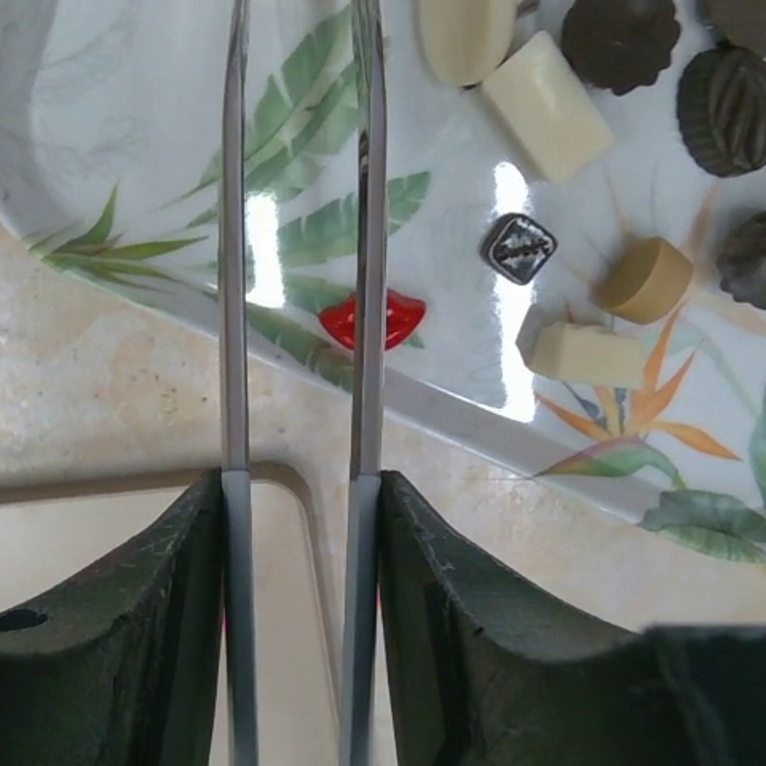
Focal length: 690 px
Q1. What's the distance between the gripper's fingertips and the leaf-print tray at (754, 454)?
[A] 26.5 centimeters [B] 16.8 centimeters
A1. [B] 16.8 centimeters

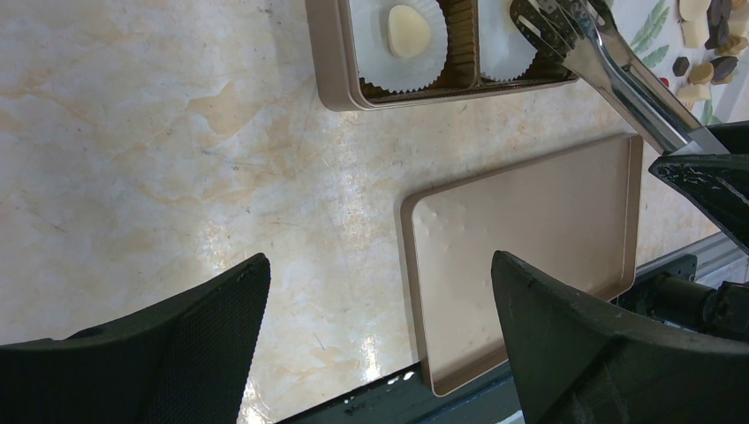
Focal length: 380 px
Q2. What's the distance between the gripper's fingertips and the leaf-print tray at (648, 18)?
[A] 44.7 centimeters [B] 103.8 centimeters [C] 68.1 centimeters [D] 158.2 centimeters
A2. [A] 44.7 centimeters

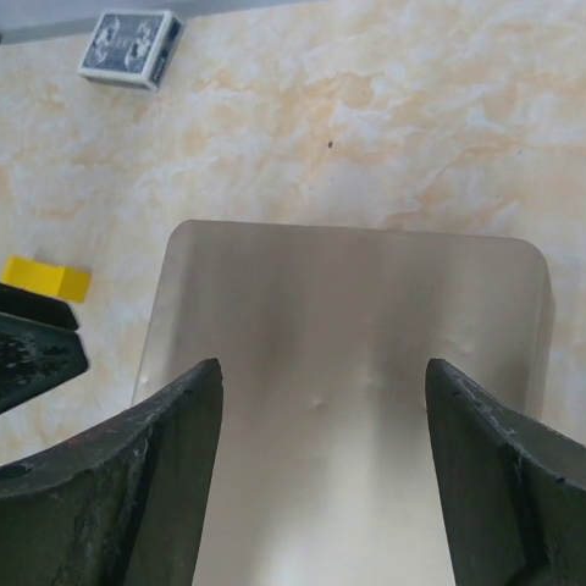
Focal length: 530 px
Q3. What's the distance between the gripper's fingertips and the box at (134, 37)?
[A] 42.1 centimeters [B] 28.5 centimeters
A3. [A] 42.1 centimeters

